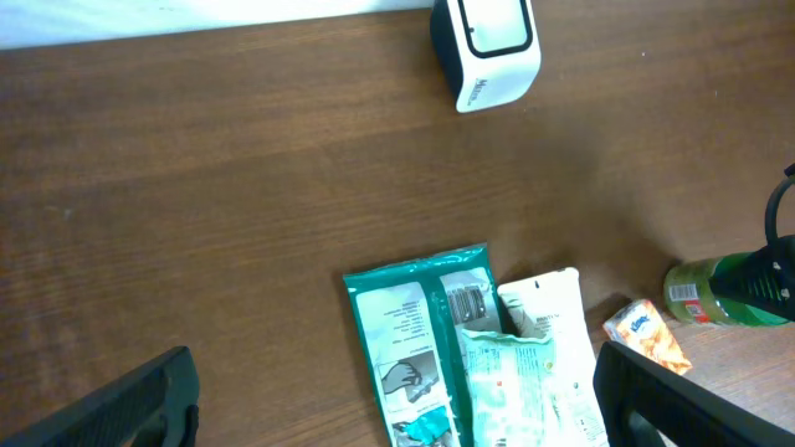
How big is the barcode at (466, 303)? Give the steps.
True size ≈ 3.1 cm
Opposite edges: (463, 288), (471, 321)
Size in the image = √((471 - 463)² + (321 - 288)²) = 34 px
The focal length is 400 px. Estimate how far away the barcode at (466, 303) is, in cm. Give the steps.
Depth = focal length · true size / size in the image = 400 · 3.1 / 34 = 36.5 cm
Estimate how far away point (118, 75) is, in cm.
38.5
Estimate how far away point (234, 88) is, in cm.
40.3
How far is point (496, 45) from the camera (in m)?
0.391
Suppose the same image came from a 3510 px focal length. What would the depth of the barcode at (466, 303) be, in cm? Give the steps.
Depth = focal length · true size / size in the image = 3510 · 3.1 / 34 = 320.0 cm
